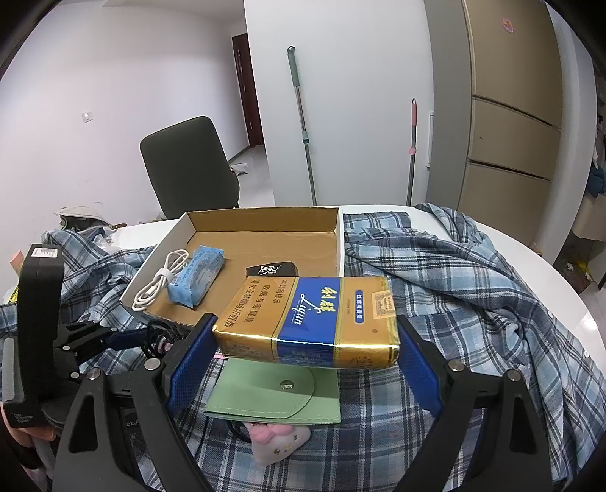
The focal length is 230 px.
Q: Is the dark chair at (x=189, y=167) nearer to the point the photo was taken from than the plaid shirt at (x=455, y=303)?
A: No
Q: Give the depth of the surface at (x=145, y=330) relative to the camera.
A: It's about 0.185 meters away.
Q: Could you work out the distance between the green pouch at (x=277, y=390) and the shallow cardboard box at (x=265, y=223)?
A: ~0.230 meters
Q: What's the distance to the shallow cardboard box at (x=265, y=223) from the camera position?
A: Depth: 0.326 meters.
